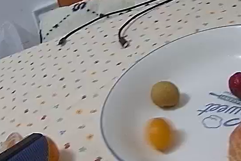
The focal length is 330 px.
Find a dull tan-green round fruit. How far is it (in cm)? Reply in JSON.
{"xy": [164, 93], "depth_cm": 30.8}
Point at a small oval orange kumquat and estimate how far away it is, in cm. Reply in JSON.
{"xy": [158, 133], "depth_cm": 26.8}
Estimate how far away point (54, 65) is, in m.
0.510
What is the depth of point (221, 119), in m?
0.282
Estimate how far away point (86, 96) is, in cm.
39.8
